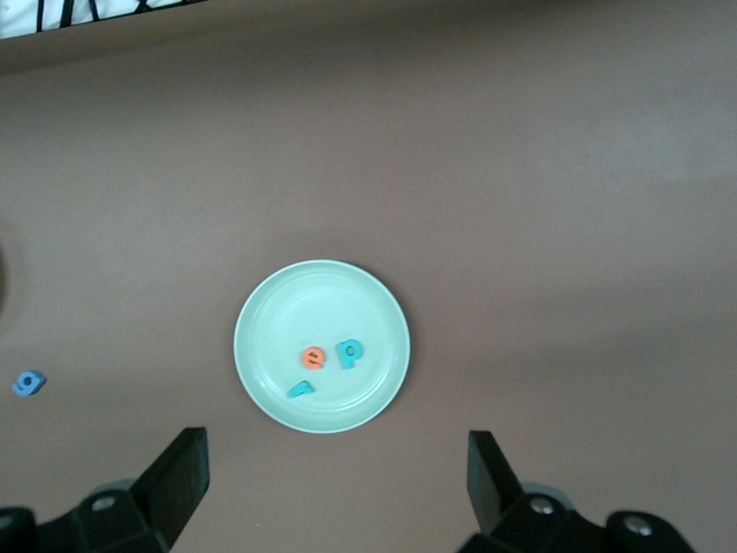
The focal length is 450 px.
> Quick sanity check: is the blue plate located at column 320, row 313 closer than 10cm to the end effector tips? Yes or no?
No.
